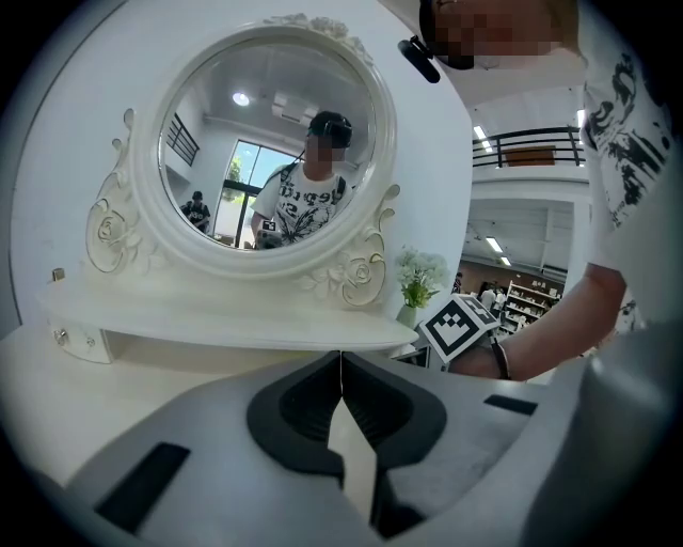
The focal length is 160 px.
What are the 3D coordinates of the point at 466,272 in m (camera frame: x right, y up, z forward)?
(4.313, 0.010, 4.753)

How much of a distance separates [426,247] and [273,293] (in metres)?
0.492

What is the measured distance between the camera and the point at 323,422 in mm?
78

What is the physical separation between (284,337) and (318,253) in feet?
0.528

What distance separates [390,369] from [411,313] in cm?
39.2

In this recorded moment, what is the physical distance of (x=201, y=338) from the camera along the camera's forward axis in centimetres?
15.8

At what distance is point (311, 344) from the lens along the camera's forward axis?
0.726 ft

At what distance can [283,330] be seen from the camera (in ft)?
0.792

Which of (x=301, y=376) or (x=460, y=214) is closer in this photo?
(x=301, y=376)

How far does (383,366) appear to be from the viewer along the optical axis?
3.16 inches

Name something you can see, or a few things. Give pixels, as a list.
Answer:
- round mirror (272, 140)
- railed balcony (535, 144)

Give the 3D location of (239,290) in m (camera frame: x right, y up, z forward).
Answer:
(-0.184, -0.030, 0.262)

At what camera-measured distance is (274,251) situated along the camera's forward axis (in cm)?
27.6

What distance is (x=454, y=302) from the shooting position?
0.610ft

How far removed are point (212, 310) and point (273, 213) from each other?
20.9cm

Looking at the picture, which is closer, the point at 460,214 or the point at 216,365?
the point at 216,365

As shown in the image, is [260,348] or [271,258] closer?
[260,348]

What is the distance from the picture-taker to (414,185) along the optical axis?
421 millimetres
